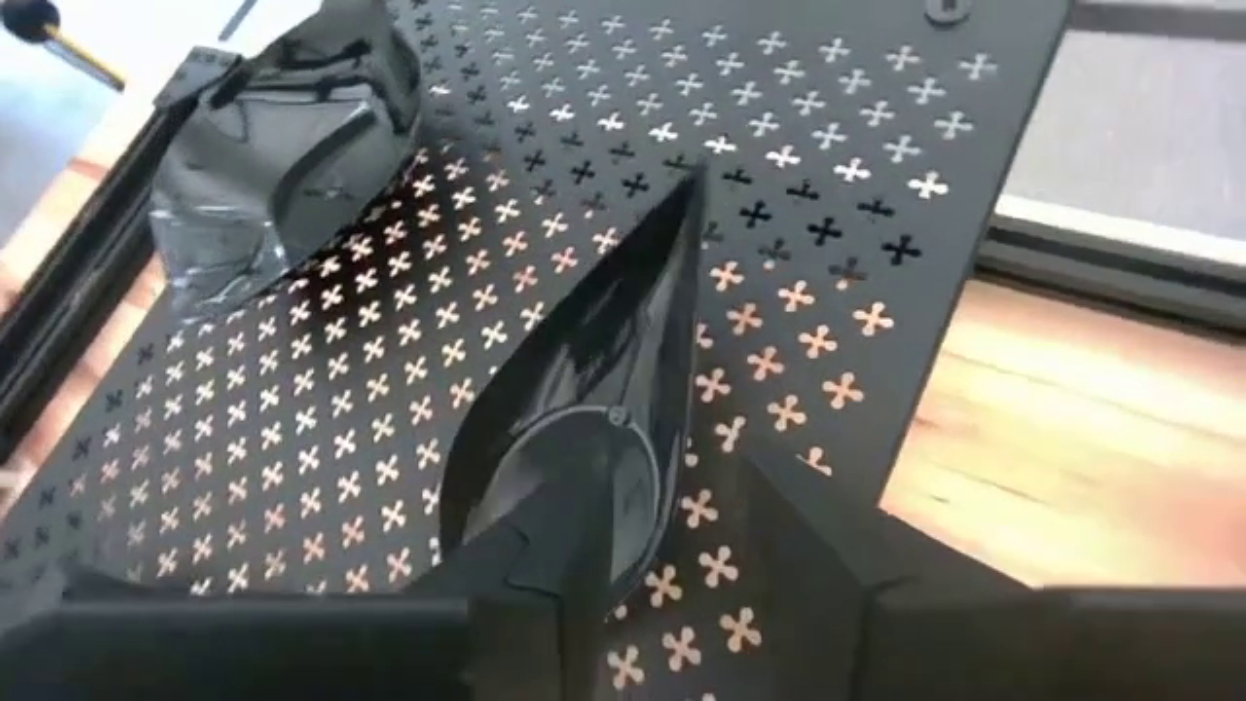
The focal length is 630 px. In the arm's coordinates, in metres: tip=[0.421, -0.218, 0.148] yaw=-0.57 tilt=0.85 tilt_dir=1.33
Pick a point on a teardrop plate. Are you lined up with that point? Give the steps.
Teardrop plate: pixel (586, 417)
Where the gripper would land if it went straight down: (703, 483)
Offset right in the picture ≈ -0.022 m
Offset up in the picture ≈ 0.013 m
Picture right, in the arm's axes = (cos(yaw), sin(yaw)) = (cos(-0.57), sin(-0.57)) = (0.842, -0.540)
Picture up, in the arm's axes = (-sin(yaw), cos(yaw)) = (0.540, 0.842)
Move = offset right · picture right + offset up · picture up = -0.022 · (0.842, -0.540) + 0.013 · (0.540, 0.842) = (-0.012, 0.023) m
New position = tip + move = (0.421, -0.218) + (-0.012, 0.023) = (0.409, -0.195) m
Length of the move = √((-0.012)² + 0.023²) = 0.026 m
Lined up (within 0.02 m)? 0.026 ≥ 0.02, so no
